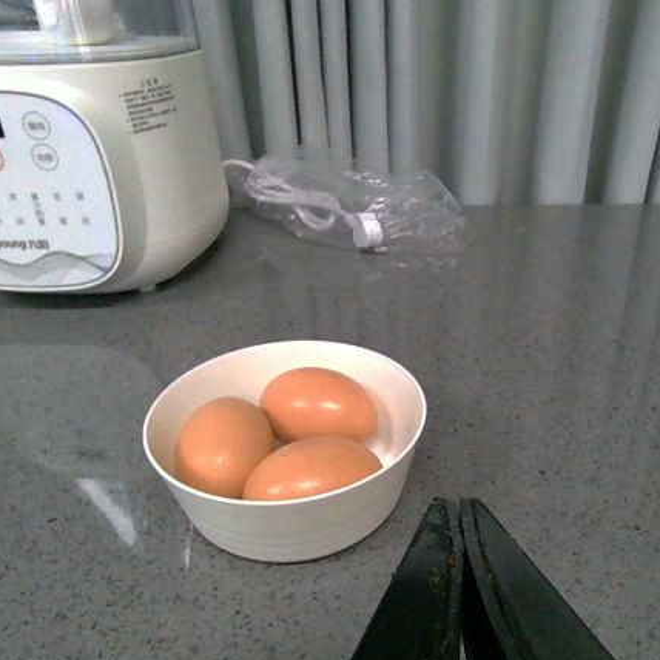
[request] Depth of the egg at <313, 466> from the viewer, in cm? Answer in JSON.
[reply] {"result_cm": 23.6}
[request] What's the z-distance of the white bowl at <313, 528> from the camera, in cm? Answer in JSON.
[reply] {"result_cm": 23.0}
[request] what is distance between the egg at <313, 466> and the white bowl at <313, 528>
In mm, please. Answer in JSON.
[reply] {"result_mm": 23}
